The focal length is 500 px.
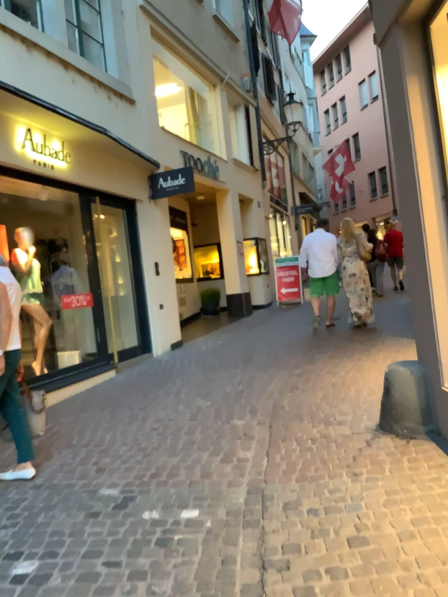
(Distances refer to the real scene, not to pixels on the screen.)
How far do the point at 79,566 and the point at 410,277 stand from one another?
2595mm

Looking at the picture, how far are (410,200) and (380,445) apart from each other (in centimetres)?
159

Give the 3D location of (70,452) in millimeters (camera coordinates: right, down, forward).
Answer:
(-1136, 1192, 3727)

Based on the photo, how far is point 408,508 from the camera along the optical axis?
2471 millimetres

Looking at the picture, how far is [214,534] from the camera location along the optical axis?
2461 mm

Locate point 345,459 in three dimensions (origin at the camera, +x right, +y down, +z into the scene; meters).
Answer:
(0.76, 1.04, 3.12)

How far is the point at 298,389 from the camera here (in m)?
4.83

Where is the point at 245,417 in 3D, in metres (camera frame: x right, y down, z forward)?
(0.18, 1.05, 4.20)

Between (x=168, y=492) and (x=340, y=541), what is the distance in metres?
1.09

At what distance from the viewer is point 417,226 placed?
3238mm

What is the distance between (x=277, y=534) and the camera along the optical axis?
240 cm

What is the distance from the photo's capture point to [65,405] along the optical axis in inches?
196

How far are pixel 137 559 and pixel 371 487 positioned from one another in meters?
1.28

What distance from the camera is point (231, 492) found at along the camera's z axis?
2887 mm

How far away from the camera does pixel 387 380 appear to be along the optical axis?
3.47m

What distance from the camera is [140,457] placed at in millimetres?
3518
